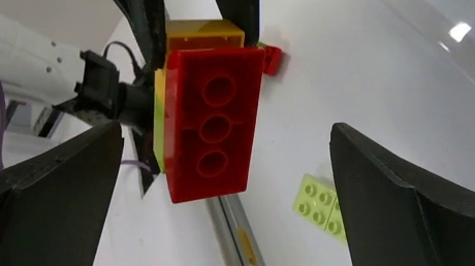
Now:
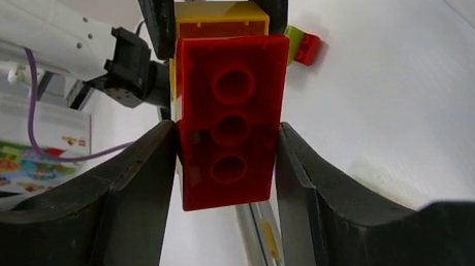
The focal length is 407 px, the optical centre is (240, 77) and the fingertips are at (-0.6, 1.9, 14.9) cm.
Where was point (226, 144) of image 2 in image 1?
[211, 142]
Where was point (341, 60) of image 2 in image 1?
[303, 69]
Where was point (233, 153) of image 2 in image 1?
[217, 149]
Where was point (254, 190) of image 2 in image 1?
[233, 182]
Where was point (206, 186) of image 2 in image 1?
[192, 180]
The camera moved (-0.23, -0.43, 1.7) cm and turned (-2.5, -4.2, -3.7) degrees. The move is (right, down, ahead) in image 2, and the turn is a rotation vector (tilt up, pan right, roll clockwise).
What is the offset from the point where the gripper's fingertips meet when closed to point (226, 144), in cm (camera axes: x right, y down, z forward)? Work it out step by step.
Match in image 1: (211, 142)
Lens distortion: small
Corrected for the turn = (211, 142) rotated by (2.5, 4.2, 3.7) degrees = (237, 123)
Disparity in y = 123 - 144 = -21 px
Pixels from centre = 123 - 77 = 46 px
Depth = (focal length × move down - pixels from centre × move ahead) / disparity = (407 × (-0.43) - 46 × 1.7) / (-21) = (-175.01 - 78.2) / (-21) = -253.21 / (-21) = 12.1 cm
Right of the camera = (x - centre x) × depth / focal length = (226 - 240) × 12.1 / 407 = -0.4 cm
Down from the camera = (y - centre y) × depth / focal length = (144 - 77) × 12.1 / 407 = 2.0 cm
Offset = (right, down, depth) - fingertips = (-0.4, 2.0, 12.1) - (-0.6, 1.9, 14.9) = (0.2, 0.1, -2.8) cm
Between the fingers? no
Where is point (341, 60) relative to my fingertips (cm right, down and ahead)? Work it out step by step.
Match in image 1: (303, 69)
Lens distortion: small
Corrected for the turn = (303, 69) rotated by (2.5, 4.2, 3.7) degrees = (335, 56)
Disparity in x = 335 - 341 = -6 px, too small to triangulate
Depth by eye ≈ 39.2 cm
Right of the camera = (x - centre x) × depth / focal length = (341 - 240) × 39.2 / 407 = 9.7 cm
Down from the camera = (y - centre y) × depth / focal length = (60 - 77) × 39.2 / 407 = -1.6 cm
Offset = (right, down, depth) - fingertips = (9.7, -1.6, 39.2) - (-0.6, 1.9, 14.9) = (10.3, -3.5, 24.3) cm
Between the fingers? no
